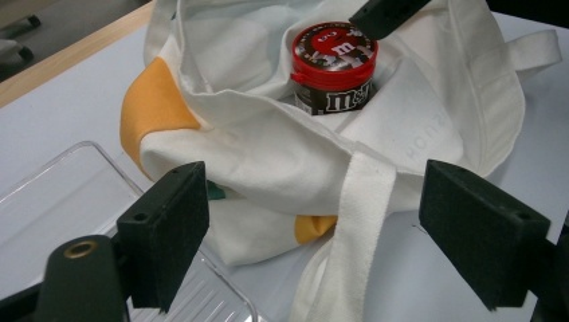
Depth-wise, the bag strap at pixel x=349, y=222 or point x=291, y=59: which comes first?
The closer one is the bag strap at pixel x=349, y=222.

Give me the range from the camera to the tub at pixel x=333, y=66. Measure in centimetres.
Maybe 20.1 cm.

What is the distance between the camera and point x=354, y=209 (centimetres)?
It's roughly 13.8 cm from the lens.

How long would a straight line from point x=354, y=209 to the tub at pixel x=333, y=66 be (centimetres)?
About 10.9 cm, straight-line.

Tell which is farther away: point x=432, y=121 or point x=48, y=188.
The more distant is point x=48, y=188.

